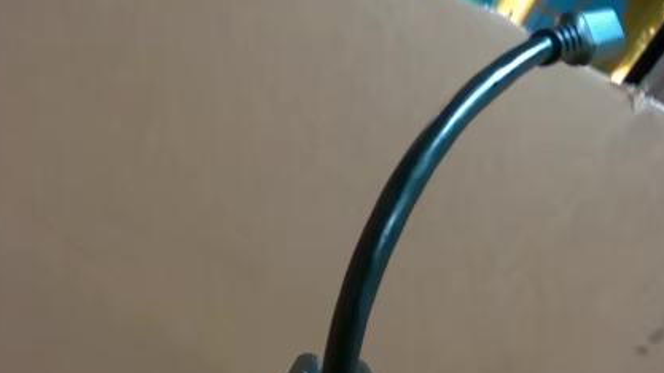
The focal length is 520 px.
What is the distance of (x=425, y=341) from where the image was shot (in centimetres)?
59.6

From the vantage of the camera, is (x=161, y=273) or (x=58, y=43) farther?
(x=161, y=273)

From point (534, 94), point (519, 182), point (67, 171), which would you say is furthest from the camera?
point (67, 171)

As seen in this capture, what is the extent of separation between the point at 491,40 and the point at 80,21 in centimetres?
39.0

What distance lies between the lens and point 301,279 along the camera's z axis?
578mm

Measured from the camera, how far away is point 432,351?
60.0 cm

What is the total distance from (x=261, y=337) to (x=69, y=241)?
243 mm

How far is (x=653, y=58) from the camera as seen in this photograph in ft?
6.249

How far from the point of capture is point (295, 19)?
48.6cm

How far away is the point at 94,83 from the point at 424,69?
12.79 inches

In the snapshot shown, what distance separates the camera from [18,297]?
0.607 metres

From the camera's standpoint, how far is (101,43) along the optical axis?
506 millimetres

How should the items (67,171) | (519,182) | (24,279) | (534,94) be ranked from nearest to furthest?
(534,94) → (519,182) → (67,171) → (24,279)

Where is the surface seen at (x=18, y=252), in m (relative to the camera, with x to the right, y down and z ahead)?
(-0.357, 0.075, 0.588)

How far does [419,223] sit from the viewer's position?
54.0 centimetres

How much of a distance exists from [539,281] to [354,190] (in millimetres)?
227

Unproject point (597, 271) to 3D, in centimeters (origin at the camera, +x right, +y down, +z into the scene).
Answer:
(28.8, 9.2, 55.2)

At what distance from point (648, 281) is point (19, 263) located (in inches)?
27.79

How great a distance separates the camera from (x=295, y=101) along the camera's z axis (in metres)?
0.511

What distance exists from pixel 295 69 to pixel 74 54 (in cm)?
21.8

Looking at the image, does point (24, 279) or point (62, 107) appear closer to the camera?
point (62, 107)

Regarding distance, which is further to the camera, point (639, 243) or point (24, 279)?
point (24, 279)

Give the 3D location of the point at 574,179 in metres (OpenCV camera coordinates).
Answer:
(0.241, -0.007, 0.510)
